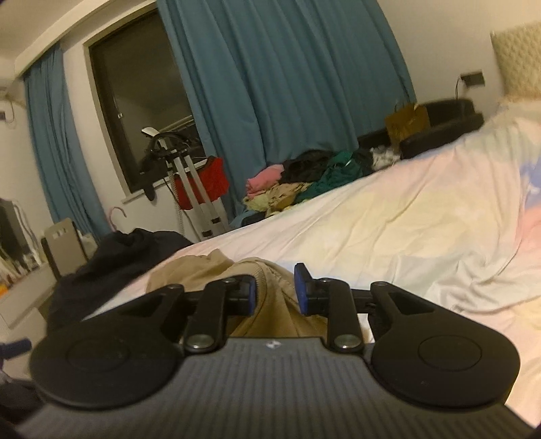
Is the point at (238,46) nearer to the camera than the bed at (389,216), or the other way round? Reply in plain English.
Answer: It's the bed at (389,216).
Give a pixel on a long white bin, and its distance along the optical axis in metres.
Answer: I can't tell, because I don't see any long white bin.
